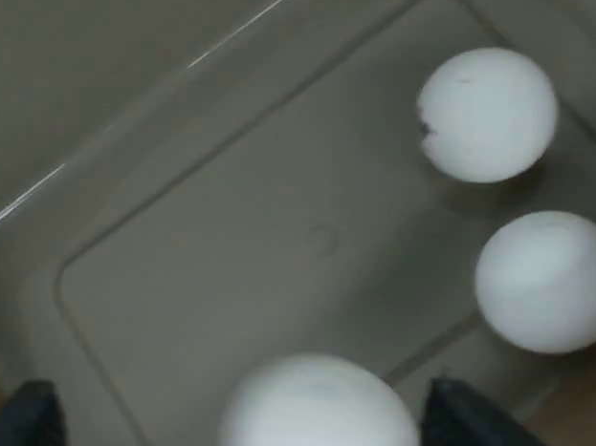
In three-dimensional space, how far apart are pixel (418, 388) and pixel (192, 228) in inches? Round it. Answer: Approximately 4 inches.
Need depth of pixel (549, 132) from the camera. Report lengths in inches. Round it. Answer: Maybe 10 inches.
Tell me how far into the scene pixel (192, 228) sits, measured from the camera. Report lengths in inches. Round it. Answer: Estimated at 12 inches.
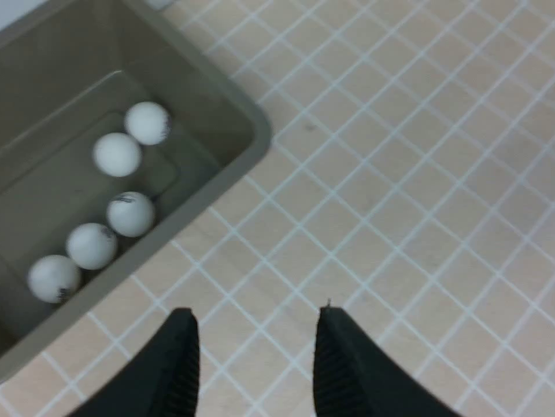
In three-dimensional space, how far apart are pixel (189, 325) and pixel (511, 335) in inches? Round it. Answer: Approximately 17 inches.
Need depth of pixel (189, 325) from the camera. Report lengths in inches. Round it. Answer: Maybe 4 inches.
Tell me how far into the scene pixel (369, 47) sits, measured from the camera. Report lengths in inches. Round it. Answer: Estimated at 23 inches.
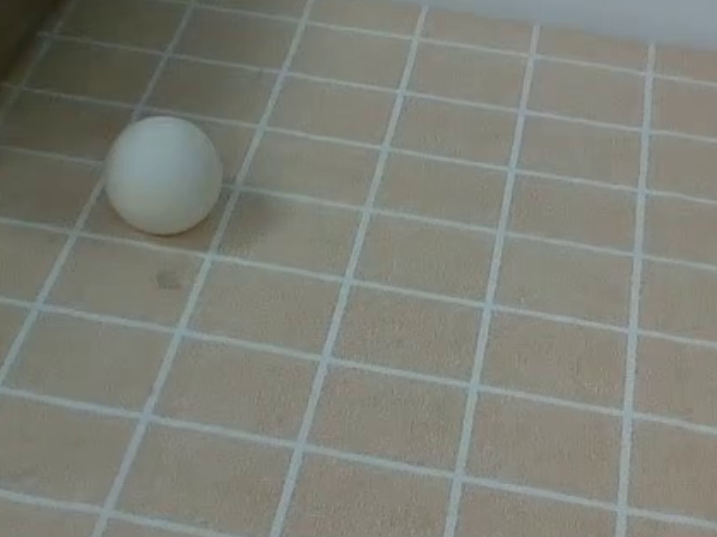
In three-dimensional space, how far apart are pixel (464, 142) and pixel (175, 495) in inches? Round it. Answer: Approximately 8 inches.
Need depth of pixel (543, 122) from the camera. Report lengths in inches. Round it. Answer: Maybe 24 inches.
Tell me how far into the scene pixel (53, 356) sits, measured from the camera. Report lengths in inches. Round it. Answer: Estimated at 19 inches.
